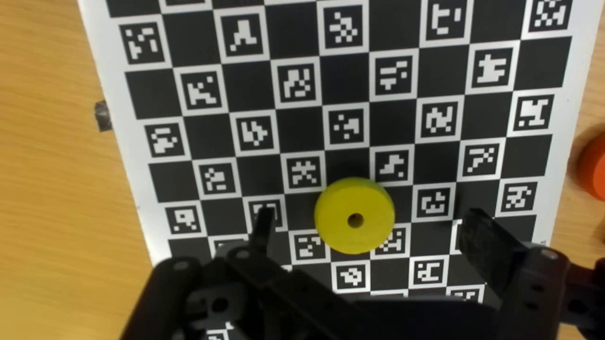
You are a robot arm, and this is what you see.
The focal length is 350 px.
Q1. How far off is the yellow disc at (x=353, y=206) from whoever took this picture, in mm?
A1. 153

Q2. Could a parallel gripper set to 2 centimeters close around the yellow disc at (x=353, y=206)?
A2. no

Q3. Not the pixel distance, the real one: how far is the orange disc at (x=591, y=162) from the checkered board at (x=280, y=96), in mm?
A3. 141

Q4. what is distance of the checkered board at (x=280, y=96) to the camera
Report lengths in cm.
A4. 14.5

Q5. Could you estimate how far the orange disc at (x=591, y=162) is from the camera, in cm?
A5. 15.5

